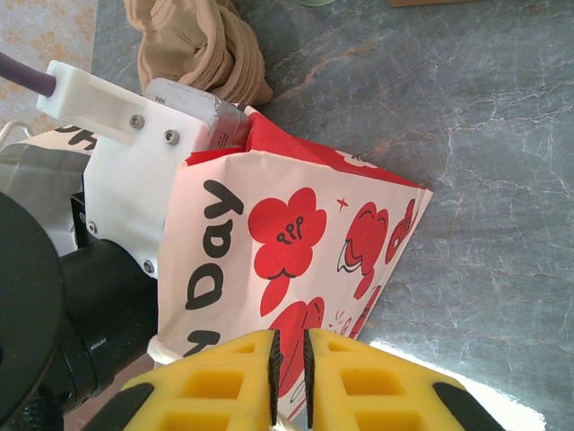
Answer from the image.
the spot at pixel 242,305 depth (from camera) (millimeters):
136
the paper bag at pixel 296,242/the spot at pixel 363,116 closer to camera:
paper bag at pixel 296,242
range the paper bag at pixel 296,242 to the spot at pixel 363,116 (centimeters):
23
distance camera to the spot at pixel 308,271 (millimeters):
167
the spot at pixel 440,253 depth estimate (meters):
0.30
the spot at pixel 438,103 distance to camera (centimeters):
30
